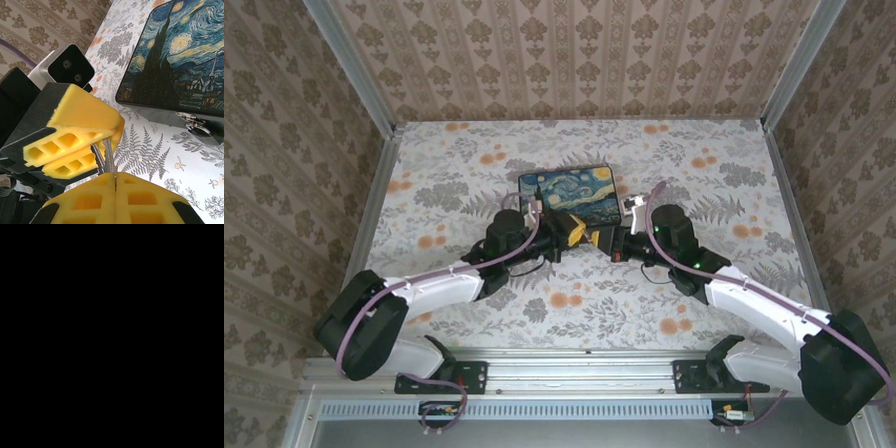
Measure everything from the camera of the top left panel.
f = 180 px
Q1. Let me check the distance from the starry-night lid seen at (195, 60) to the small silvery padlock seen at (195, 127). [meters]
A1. 0.075 metres

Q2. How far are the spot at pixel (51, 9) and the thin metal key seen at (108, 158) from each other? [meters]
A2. 0.706 metres

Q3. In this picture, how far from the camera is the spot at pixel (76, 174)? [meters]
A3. 0.126 metres

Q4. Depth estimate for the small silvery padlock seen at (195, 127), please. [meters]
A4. 0.208 metres

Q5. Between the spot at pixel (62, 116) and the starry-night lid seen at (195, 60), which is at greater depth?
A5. the starry-night lid seen at (195, 60)

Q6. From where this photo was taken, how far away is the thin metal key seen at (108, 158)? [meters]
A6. 0.110 metres

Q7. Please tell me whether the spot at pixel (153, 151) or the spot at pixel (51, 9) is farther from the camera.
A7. the spot at pixel (51, 9)

